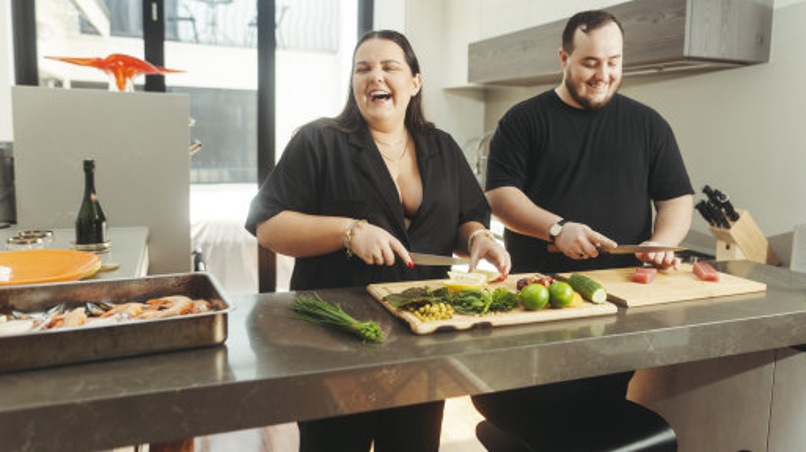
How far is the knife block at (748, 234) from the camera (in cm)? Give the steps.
Edge pixels: (715, 258), (779, 258)
Actual span: about 22.7 cm
Apparent span = 779 - 715 = 64 px
Focal length: about 660 px
Depth = focal length * actual span / apparent span = 660 * 22.7 / 64 = 234.1 cm
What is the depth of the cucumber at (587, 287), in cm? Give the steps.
Edge pixels: (568, 277), (606, 300)
Actual span: about 9.3 cm
Apparent span = sqrt((606 - 568)^2 + (300 - 277)^2) = 44 px
Depth = focal length * actual span / apparent span = 660 * 9.3 / 44 = 139.5 cm
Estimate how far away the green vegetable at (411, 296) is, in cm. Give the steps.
Edge pixels: (385, 299), (443, 290)
Actual span: about 11.5 cm
Apparent span = sqrt((443 - 385)^2 + (299 - 290)^2) = 59 px
Depth = focal length * actual span / apparent span = 660 * 11.5 / 59 = 128.6 cm
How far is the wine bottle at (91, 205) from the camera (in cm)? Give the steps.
Edge pixels: (87, 159), (92, 250)
Actual span: about 30.4 cm
Apparent span = sqrt((92 - 87)^2 + (250 - 159)^2) = 91 px
Depth = focal length * actual span / apparent span = 660 * 30.4 / 91 = 220.5 cm
